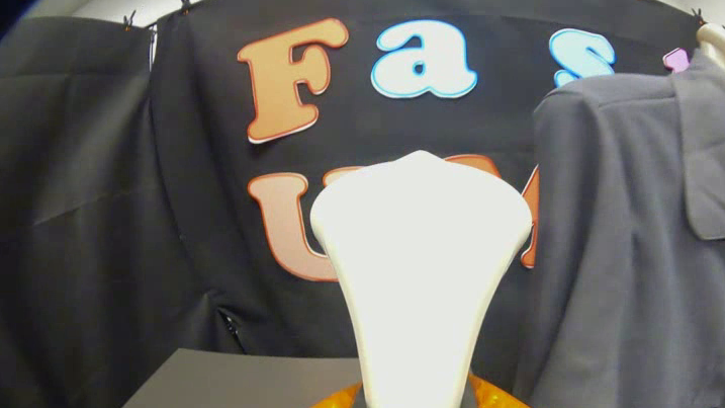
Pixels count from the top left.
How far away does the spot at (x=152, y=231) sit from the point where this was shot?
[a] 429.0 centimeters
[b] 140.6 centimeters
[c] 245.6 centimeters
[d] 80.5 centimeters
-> d
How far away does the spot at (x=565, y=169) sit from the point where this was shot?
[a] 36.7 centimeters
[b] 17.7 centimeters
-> b
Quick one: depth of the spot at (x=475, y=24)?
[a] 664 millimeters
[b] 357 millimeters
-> a
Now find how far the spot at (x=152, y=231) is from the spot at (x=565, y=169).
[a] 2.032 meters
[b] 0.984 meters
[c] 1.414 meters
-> b
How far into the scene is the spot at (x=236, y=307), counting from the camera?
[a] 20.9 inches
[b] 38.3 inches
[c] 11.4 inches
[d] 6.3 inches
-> b
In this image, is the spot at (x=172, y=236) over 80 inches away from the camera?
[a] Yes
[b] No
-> b
